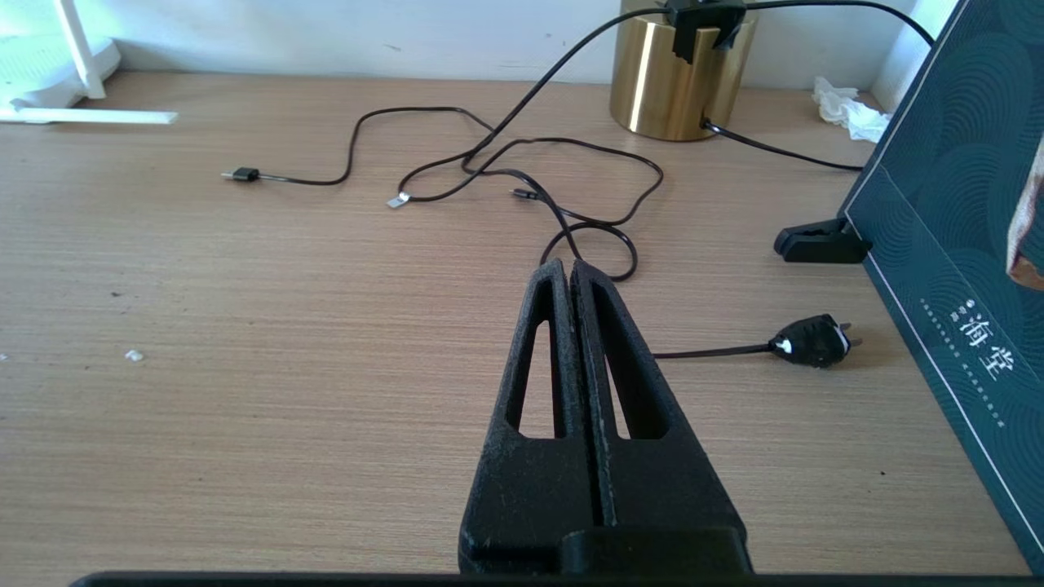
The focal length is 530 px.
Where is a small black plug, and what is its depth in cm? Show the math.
Location: (810, 343)
Edge pixels: (781, 357), (845, 330)
Apparent span = √((845 - 781)² + (357 - 330)²) = 69 px
Actual span ≈ 4.8 cm
Depth = focal length × actual span / apparent span = 530 × 4.8 / 69 = 36.9 cm
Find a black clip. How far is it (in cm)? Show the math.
Location: (820, 241)
Edge pixels: (776, 240), (864, 240)
Apparent span = 864 - 776 = 88 px
Actual span ≈ 7.2 cm
Depth = focal length × actual span / apparent span = 530 × 7.2 / 88 = 43.4 cm
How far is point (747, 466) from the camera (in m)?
0.296
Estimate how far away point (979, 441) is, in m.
0.297
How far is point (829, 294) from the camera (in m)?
0.391
